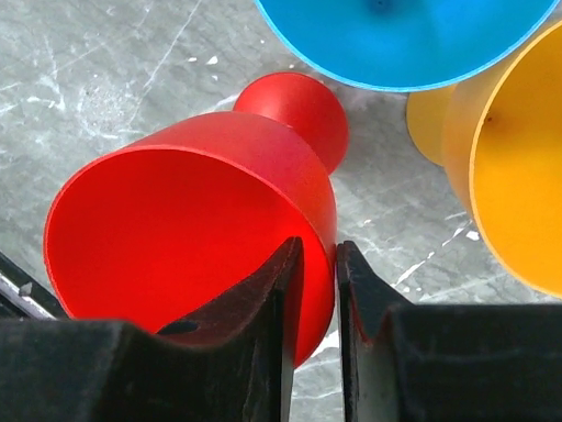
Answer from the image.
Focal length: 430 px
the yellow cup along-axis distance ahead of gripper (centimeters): 5
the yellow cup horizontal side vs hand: right
